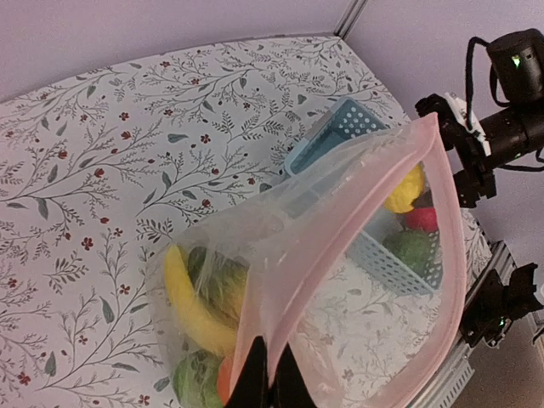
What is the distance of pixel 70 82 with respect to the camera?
41.1 cm

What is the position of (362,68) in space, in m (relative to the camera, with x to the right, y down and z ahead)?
(0.240, -0.340, 0.669)

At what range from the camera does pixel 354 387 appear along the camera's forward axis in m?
0.341

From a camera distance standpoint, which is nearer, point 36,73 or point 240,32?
point 36,73

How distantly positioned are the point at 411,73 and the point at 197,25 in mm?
530

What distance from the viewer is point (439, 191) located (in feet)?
0.450

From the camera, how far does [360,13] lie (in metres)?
0.669

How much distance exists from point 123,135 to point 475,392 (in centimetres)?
79.0

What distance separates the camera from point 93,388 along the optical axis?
0.253 m

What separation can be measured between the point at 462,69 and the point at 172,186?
0.660 m

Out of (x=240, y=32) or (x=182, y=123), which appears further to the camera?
(x=240, y=32)

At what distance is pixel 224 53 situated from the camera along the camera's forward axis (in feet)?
1.775

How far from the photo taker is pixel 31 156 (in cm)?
34.0

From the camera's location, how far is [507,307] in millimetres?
385

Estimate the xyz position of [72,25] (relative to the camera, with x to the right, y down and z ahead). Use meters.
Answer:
(-0.325, -0.290, 0.342)

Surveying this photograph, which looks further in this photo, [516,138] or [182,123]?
[182,123]

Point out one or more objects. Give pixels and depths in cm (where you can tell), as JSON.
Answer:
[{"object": "yellow banana", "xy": [191, 302], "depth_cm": 28.5}, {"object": "pale pink zipper", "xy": [327, 246]}]

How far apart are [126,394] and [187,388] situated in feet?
0.271
